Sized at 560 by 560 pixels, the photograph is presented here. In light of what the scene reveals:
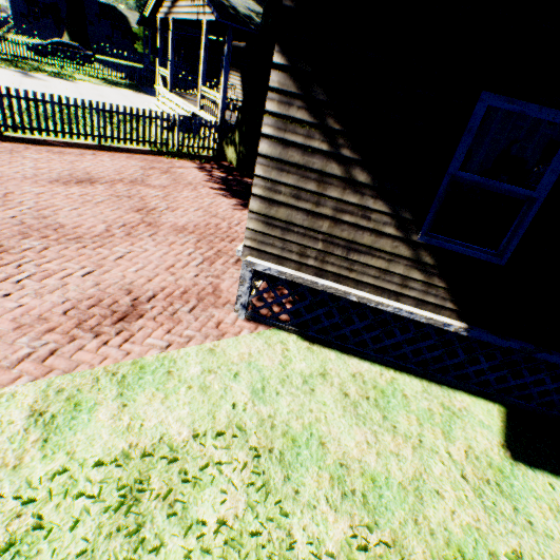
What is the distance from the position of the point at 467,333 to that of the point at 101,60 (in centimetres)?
3288

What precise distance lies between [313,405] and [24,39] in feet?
193

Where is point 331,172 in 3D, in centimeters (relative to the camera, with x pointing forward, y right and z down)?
(383, 60, -123)

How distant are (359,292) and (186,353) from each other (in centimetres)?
235

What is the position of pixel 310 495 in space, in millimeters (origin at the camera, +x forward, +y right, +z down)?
(3166, 295, 2016)

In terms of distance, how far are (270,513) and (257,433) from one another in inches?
30.0

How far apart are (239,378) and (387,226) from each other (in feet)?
8.44

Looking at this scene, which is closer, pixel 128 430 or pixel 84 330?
pixel 128 430

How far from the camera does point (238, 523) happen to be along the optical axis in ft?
9.43

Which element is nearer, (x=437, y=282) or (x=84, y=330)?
(x=437, y=282)

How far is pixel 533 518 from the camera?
3340mm

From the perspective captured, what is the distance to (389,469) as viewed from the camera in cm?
352

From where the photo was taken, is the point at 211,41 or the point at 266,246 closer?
the point at 266,246

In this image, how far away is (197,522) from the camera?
111 inches

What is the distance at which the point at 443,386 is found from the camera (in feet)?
15.6

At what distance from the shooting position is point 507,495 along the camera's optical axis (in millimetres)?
3507

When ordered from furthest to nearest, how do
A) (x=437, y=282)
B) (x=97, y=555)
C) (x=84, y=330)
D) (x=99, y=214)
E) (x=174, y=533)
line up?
(x=99, y=214) > (x=84, y=330) > (x=437, y=282) > (x=174, y=533) > (x=97, y=555)

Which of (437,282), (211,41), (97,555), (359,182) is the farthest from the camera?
(211,41)

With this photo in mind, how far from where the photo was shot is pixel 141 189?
29.0 ft

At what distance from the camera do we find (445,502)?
10.9ft

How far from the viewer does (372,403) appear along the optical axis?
425 centimetres

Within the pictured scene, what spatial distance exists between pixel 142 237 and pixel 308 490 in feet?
17.5

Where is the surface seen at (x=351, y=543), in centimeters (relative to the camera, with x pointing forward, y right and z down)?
(284, 61, 223)
